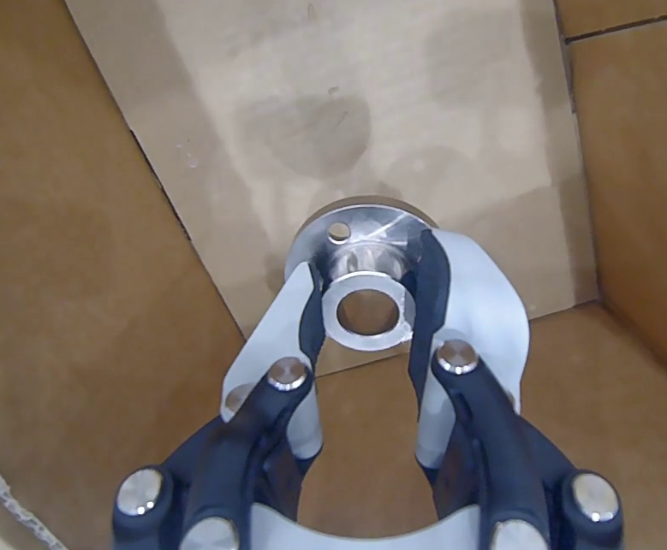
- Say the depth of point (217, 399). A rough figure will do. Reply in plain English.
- 0.23 m from the camera.
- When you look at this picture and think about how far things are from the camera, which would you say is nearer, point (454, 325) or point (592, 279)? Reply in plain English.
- The nearer one is point (454, 325).
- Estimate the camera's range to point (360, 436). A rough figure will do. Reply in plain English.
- The camera is 0.22 m from point (360, 436).
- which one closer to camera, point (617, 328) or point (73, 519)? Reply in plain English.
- Going with point (73, 519).
